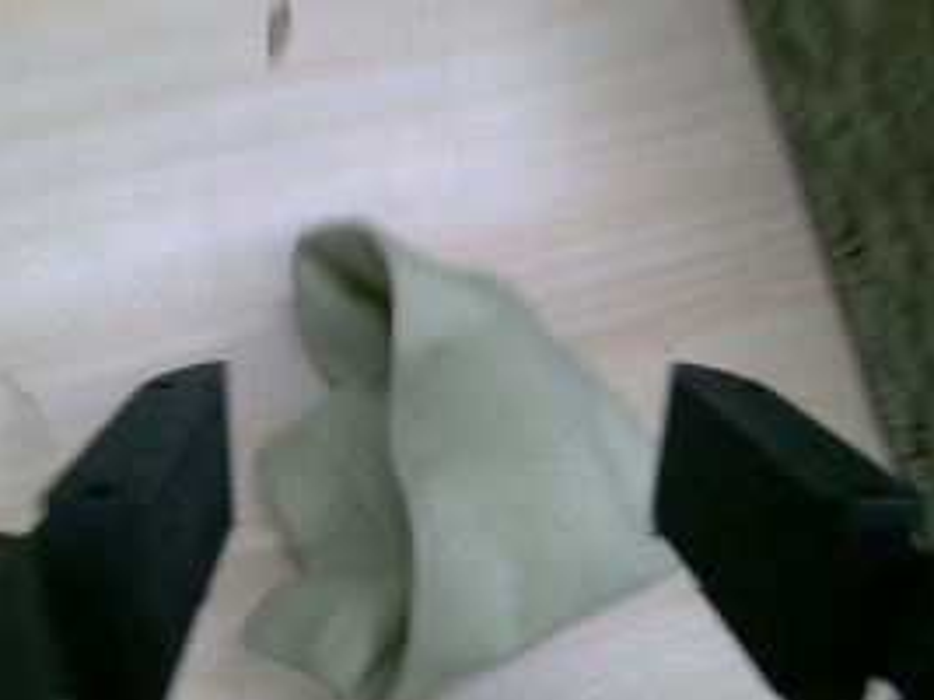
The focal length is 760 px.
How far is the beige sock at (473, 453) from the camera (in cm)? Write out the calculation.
True size ≈ 8.4 cm
Opposite edges: (452, 679), (491, 278)
Size in pixels = √((491 - 452)² + (679 - 278)²) = 403 px
Distance from the camera = focal length · true size / size in pixels = 760 · 8.4 / 403 = 15.8 cm
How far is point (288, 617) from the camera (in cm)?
16.9
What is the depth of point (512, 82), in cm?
18.7
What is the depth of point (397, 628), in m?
0.164
